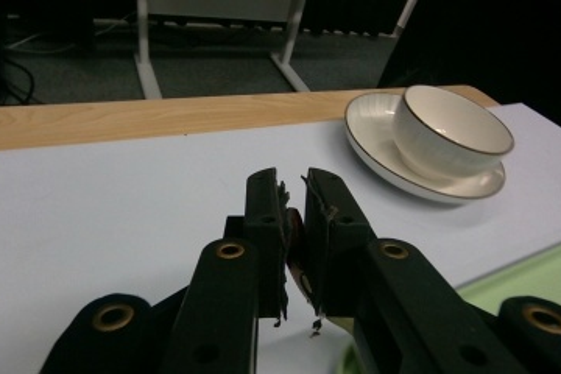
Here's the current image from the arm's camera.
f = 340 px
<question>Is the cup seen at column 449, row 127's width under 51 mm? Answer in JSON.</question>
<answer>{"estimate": false}</answer>
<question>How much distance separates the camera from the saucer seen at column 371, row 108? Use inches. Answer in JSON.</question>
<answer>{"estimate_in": 16.6}</answer>
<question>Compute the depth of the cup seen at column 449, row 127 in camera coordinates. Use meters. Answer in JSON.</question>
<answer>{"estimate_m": 0.377}</answer>
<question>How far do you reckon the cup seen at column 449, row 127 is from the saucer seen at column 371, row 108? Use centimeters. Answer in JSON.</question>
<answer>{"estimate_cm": 9.1}</answer>
